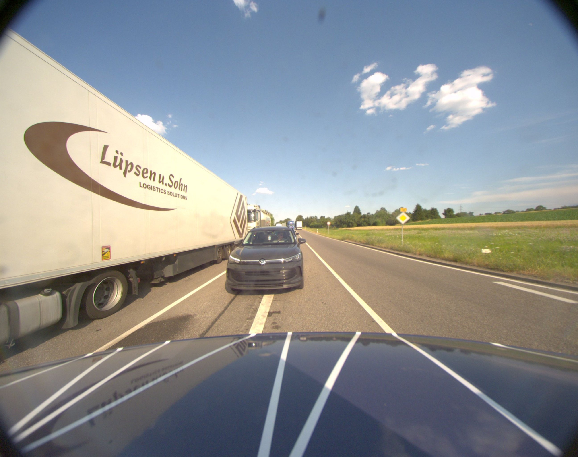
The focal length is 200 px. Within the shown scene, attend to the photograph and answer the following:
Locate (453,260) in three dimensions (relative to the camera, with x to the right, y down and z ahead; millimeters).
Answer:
(6572, 1175, 8182)

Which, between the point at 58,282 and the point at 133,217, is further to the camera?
the point at 133,217

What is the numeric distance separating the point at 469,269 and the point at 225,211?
1022 cm

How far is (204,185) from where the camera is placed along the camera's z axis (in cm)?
772

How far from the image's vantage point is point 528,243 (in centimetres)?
1045

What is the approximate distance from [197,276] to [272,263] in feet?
14.5

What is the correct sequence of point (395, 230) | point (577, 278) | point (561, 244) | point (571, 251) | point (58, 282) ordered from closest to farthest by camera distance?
point (58, 282)
point (577, 278)
point (571, 251)
point (561, 244)
point (395, 230)

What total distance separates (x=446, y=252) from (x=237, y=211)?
37.5 feet

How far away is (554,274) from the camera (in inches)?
227

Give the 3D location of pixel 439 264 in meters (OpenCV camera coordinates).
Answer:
(5.89, 1.34, 7.99)

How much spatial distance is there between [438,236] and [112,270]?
72.3 ft

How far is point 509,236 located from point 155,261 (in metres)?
21.8

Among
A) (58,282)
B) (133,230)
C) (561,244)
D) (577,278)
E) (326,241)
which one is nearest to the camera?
(58,282)

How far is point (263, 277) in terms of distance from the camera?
4.18 m

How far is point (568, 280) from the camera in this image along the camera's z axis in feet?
17.0

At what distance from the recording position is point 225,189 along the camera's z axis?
10.1m

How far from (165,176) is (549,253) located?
14.2 m

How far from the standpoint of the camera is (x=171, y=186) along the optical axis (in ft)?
18.4

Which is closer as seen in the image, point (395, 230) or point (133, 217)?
point (133, 217)

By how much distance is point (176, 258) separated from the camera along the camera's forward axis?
5771 mm

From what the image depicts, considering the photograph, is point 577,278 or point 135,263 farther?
point 577,278

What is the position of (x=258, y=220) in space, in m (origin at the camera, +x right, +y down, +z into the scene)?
(-2.80, -0.92, 17.82)

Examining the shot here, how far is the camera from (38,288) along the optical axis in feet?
8.78
